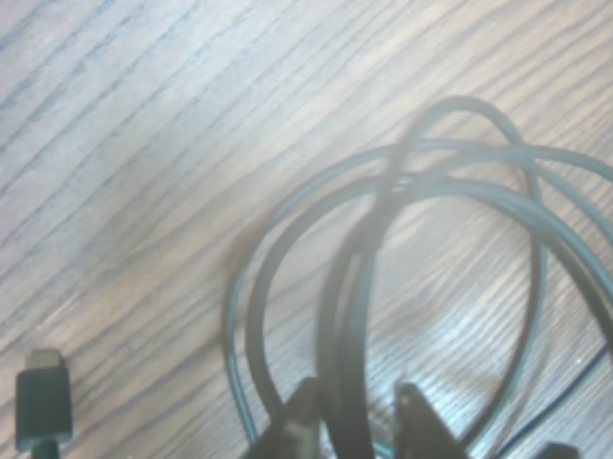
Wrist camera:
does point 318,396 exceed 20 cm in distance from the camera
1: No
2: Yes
1
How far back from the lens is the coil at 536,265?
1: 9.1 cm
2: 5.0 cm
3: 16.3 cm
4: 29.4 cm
3
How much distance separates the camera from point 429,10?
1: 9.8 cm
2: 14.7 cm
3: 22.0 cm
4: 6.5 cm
2
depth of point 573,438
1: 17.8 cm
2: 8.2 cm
1
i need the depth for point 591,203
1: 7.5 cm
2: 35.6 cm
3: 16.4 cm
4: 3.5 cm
3
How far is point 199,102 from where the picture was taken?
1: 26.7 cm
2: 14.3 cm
2
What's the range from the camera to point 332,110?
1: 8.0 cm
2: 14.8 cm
2
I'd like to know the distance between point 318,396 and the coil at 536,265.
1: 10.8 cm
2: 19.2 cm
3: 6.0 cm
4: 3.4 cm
1
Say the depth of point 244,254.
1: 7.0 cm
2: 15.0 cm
2
